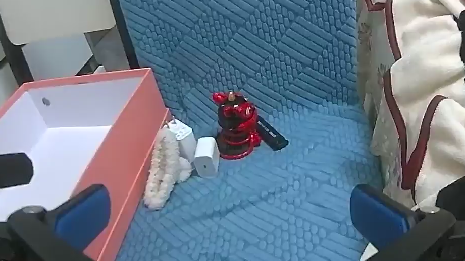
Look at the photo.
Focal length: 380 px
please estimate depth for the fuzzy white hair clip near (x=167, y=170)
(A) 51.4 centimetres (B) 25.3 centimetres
(A)
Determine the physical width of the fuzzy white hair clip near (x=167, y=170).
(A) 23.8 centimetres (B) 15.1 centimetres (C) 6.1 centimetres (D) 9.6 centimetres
(C)
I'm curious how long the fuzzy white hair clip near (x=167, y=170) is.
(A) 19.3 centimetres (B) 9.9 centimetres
(B)
